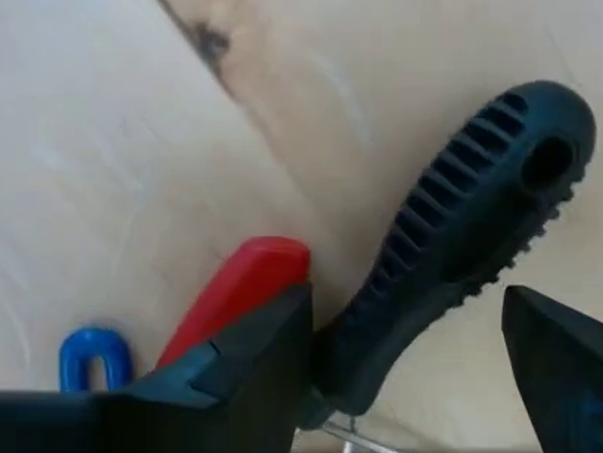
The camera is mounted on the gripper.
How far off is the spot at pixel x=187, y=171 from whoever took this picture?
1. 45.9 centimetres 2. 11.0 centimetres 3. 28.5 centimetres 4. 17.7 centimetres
2.
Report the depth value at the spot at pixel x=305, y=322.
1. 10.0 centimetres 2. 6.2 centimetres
1.
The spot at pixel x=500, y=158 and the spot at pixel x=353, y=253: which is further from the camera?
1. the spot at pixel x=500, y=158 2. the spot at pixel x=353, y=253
2.
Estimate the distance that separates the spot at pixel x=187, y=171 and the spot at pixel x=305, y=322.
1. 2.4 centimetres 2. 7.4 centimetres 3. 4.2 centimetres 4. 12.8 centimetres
3.
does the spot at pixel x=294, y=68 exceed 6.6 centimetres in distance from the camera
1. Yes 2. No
1.
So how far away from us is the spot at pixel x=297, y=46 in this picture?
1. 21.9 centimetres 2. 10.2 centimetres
2.
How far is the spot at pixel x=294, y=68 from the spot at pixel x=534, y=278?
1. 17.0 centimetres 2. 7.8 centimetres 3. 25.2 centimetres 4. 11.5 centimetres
2.
